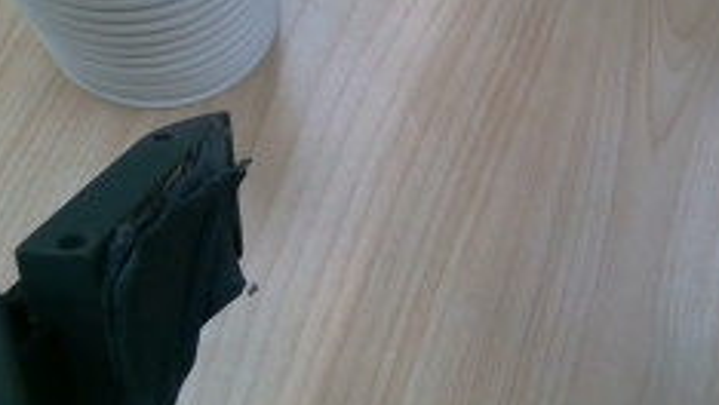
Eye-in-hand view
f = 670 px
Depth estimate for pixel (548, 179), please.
Looking through the camera, pixel (548, 179) is about 20.5 cm away.
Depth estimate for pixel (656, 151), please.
Looking through the camera, pixel (656, 151) is about 21.1 cm away.
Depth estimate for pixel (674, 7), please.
Looking through the camera, pixel (674, 7) is about 23.0 cm away.
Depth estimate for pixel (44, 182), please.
Looking through the camera, pixel (44, 182) is about 19.6 cm away.
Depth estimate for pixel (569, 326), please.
Looking through the camera, pixel (569, 326) is about 19.2 cm away.
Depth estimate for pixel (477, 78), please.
Looking through the camera, pixel (477, 78) is about 21.5 cm away.
